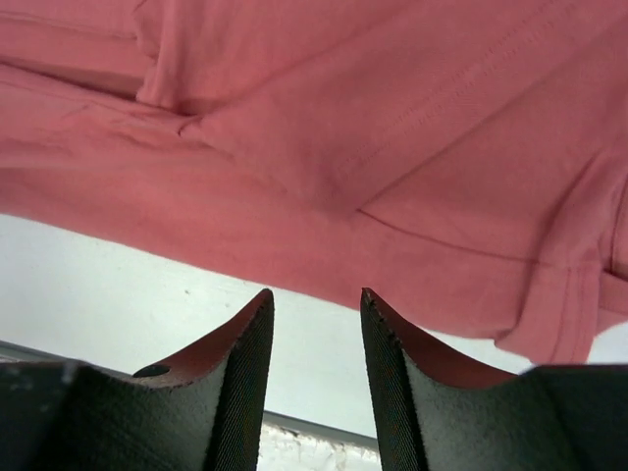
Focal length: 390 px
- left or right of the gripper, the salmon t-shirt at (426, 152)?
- Right, as far as I can tell.
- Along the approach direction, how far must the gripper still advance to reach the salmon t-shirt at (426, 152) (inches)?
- 2.8 in from the fingertips.
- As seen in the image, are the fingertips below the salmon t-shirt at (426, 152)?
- Yes.
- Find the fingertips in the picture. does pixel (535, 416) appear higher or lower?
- In the picture, pixel (535, 416) appears lower than the fingertips.
